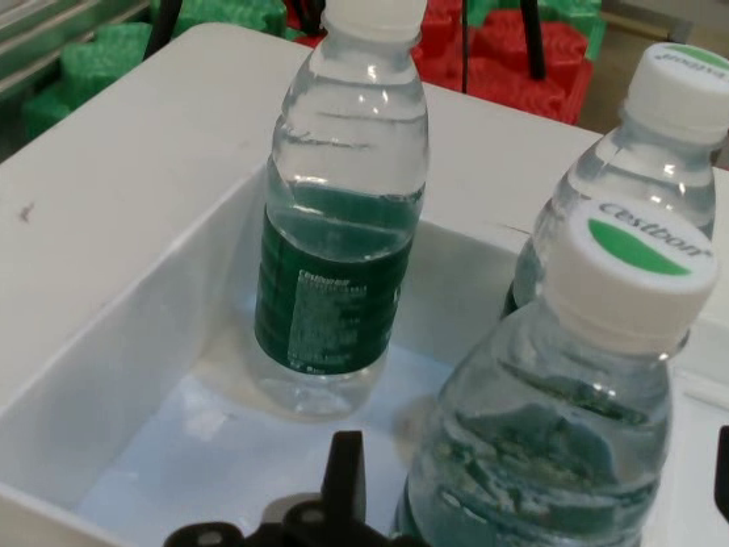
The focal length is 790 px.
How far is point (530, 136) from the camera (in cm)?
59.8
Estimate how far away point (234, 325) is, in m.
0.391
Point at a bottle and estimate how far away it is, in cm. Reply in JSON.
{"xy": [532, 480], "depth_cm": 17.9}
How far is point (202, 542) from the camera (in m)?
0.120
